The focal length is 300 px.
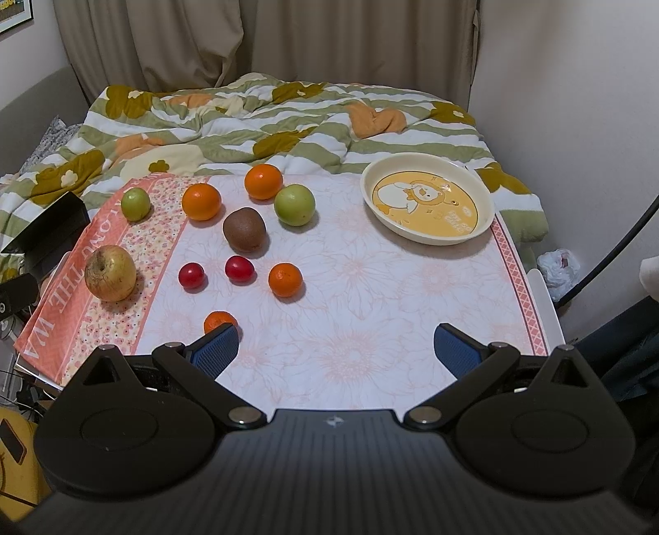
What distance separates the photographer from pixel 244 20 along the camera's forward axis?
3.526 feet

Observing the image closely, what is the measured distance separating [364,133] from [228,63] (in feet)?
2.632

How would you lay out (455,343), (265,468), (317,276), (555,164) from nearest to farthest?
1. (265,468)
2. (455,343)
3. (317,276)
4. (555,164)

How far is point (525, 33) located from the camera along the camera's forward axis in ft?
2.364

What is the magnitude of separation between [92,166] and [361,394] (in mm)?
1134

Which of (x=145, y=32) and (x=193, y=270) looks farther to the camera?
(x=145, y=32)

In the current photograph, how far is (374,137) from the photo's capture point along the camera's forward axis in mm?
948

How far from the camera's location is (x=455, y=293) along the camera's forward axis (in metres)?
0.345

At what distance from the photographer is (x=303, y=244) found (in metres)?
0.391

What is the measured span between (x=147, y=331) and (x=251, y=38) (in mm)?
1414

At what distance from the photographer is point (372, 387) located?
274 millimetres

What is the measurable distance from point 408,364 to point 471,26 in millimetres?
1452

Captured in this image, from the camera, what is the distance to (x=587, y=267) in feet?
2.076

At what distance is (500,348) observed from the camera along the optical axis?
0.273ft

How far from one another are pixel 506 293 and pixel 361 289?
18.6 cm

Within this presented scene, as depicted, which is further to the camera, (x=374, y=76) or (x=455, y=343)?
(x=374, y=76)

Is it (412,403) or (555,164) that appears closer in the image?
(412,403)

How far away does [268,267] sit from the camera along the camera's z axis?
36.6cm

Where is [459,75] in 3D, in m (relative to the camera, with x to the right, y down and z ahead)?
(0.614, -0.866, 1.234)

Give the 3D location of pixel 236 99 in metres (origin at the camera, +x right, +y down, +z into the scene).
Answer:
(-0.391, -0.616, 1.085)

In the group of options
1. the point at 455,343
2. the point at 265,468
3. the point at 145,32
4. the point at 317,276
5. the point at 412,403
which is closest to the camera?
the point at 265,468

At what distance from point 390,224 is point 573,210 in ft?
2.301

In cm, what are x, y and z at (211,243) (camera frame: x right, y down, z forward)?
(-16.4, -1.4, 39.2)
